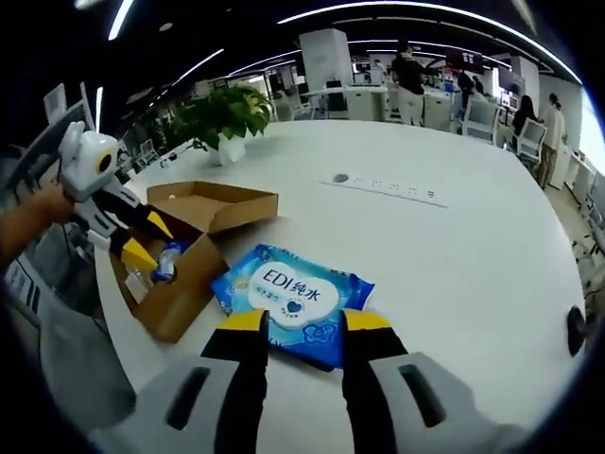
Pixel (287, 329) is 4.4 cm above the table.
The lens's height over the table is 23.4 cm.
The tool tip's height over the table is 10.8 cm.
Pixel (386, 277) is 0.0 cm above the table.
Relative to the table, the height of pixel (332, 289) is 4.0 cm.
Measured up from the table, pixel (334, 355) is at 4.6 cm.
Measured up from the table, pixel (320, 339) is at 4.5 cm.
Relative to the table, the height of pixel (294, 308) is 4.3 cm.
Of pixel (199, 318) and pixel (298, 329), pixel (298, 329) is higher.
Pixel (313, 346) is 4.6 cm above the table.
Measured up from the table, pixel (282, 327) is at 4.4 cm.
